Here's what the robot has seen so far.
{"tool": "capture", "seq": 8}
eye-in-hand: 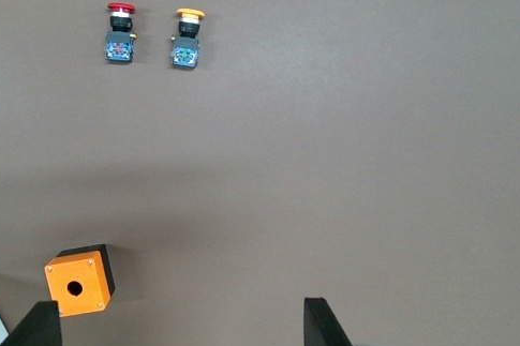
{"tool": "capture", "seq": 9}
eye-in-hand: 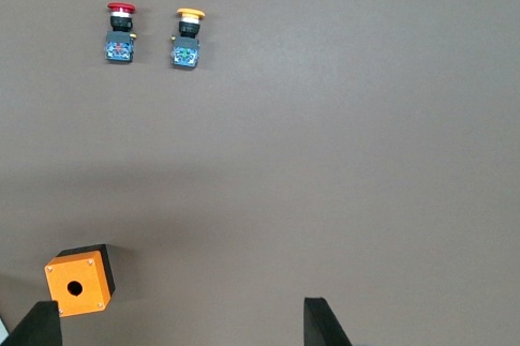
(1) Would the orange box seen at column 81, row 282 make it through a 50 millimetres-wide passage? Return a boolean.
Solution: False
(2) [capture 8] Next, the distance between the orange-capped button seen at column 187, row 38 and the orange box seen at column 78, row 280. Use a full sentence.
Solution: The segment joining the orange-capped button seen at column 187, row 38 and the orange box seen at column 78, row 280 has a length of 367 millimetres.
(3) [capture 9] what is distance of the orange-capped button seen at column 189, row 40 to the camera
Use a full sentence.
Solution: The distance from the camera to the orange-capped button seen at column 189, row 40 comes out to 569 millimetres.
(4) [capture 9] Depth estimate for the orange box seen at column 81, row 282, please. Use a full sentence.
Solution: Along the camera's viewing axis, the orange box seen at column 81, row 282 is 575 millimetres out.
